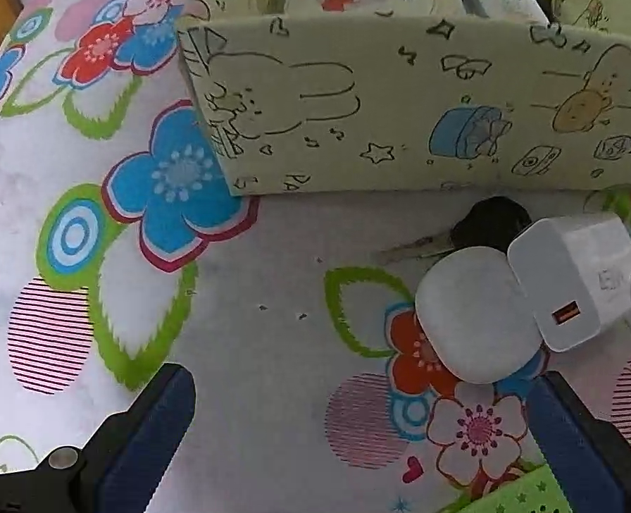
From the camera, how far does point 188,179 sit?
204 millimetres

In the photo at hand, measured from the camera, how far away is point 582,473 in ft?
0.231

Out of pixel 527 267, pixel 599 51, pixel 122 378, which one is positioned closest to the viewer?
pixel 599 51

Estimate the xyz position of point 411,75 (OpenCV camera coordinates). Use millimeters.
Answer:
(28, -54, 119)

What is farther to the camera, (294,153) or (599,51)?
(294,153)

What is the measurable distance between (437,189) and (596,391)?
11.8 centimetres

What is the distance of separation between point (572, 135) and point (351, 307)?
11.3 centimetres

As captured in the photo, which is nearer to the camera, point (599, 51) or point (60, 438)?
point (599, 51)

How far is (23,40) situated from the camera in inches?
10.95

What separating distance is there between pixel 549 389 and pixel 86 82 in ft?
0.986

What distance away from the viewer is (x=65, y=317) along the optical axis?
185mm

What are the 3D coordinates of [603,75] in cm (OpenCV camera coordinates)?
(9.2, -5.9, 10.8)

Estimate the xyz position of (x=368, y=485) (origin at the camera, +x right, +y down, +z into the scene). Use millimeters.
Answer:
(19, 88, 149)

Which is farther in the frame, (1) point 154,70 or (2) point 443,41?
(1) point 154,70

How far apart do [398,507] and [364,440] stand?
3.1cm

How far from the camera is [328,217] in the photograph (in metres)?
0.191

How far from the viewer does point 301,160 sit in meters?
0.165

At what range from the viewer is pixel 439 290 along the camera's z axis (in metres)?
0.158

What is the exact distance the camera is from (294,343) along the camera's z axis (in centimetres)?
17.2

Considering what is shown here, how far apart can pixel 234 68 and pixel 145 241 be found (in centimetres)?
10.5

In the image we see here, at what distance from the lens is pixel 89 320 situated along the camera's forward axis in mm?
182

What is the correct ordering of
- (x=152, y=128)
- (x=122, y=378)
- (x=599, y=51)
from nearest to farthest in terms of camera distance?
(x=599, y=51)
(x=122, y=378)
(x=152, y=128)

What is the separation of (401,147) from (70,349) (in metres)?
0.172
